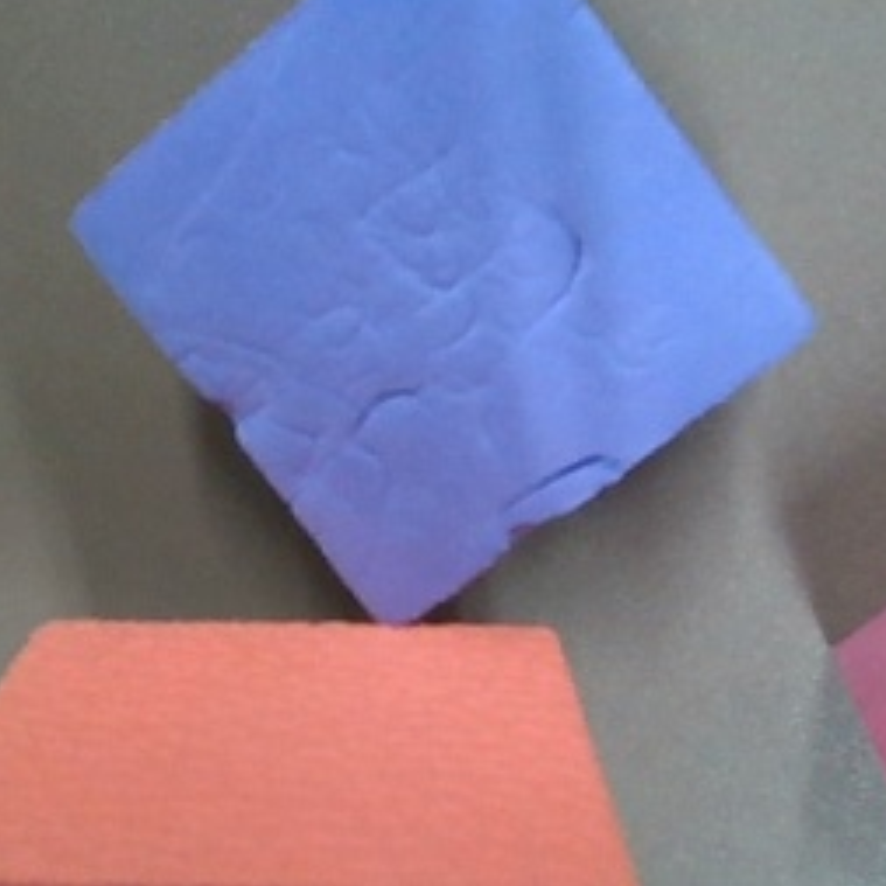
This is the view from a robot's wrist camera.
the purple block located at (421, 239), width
Around 5.6 centimetres, I'd say.
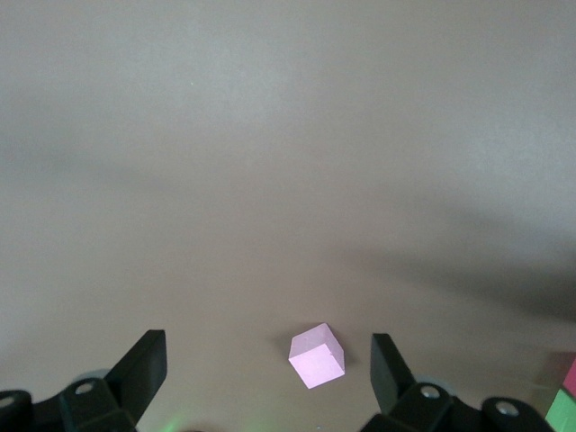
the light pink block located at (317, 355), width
Around 8.2 centimetres, I'd say.
